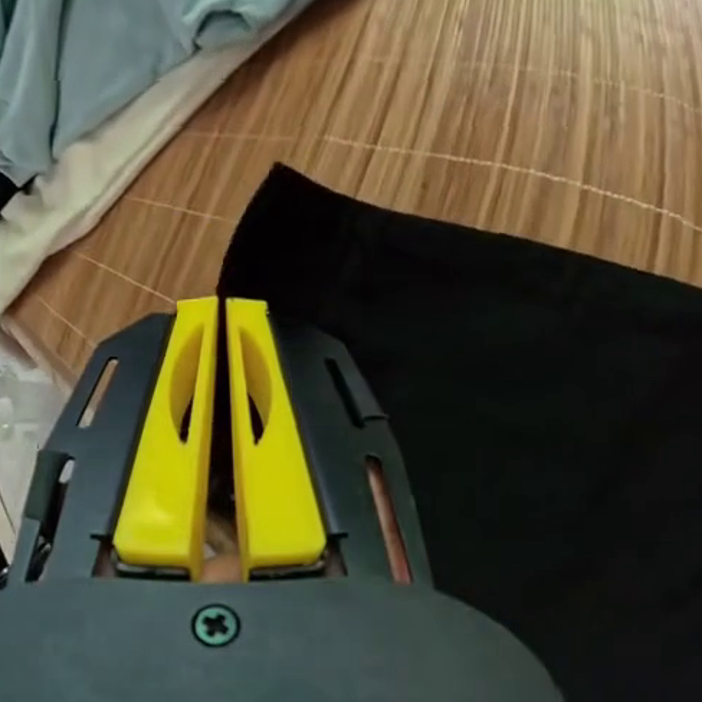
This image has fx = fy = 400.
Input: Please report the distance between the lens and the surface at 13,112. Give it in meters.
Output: About 0.363 m.
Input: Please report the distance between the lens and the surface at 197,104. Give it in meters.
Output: About 0.378 m.
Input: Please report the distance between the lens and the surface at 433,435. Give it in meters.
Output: About 0.250 m.
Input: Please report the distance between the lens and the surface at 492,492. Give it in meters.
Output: About 0.233 m.
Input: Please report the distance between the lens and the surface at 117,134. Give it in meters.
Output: About 0.407 m.
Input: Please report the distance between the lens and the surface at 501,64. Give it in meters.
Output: About 0.271 m.
